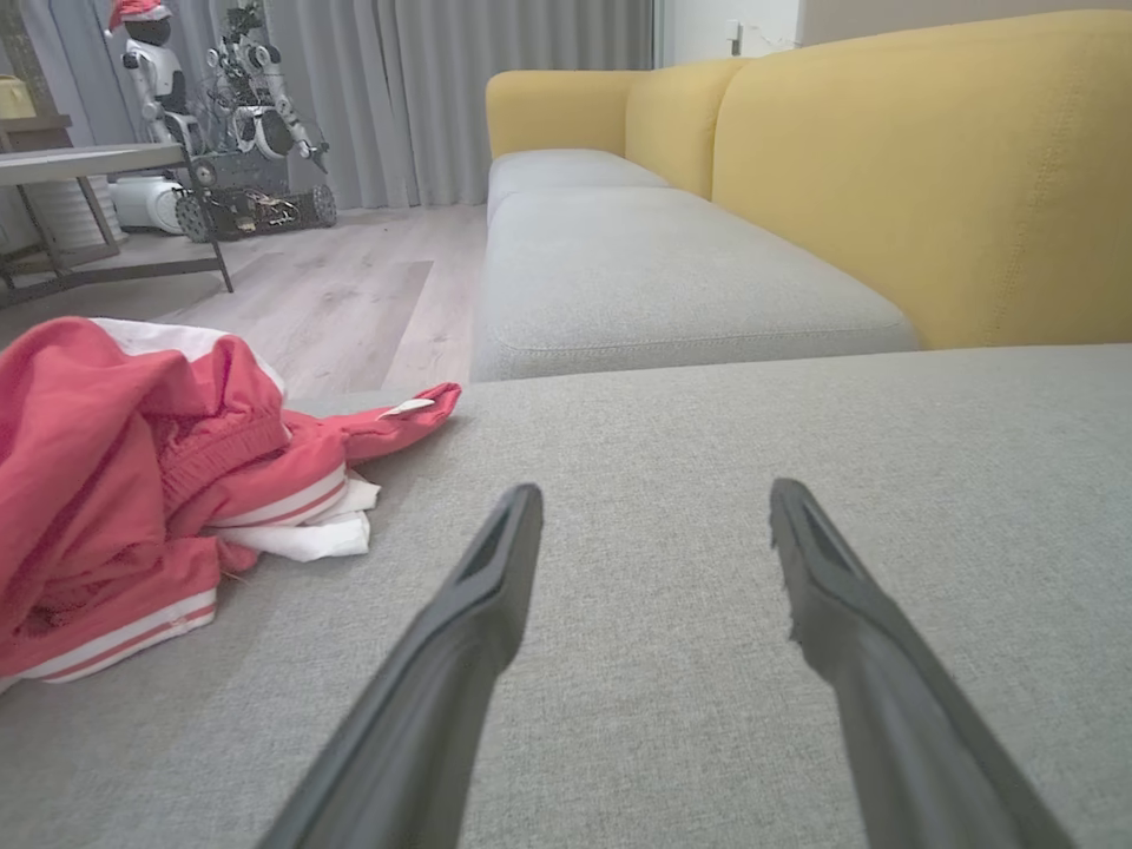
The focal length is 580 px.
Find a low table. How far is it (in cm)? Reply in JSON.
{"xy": [39, 166], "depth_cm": 137.6}
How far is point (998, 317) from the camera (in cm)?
69.7
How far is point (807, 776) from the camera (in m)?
0.198
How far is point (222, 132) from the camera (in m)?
2.761
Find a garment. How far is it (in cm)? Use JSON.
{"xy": [98, 495], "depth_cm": 21.3}
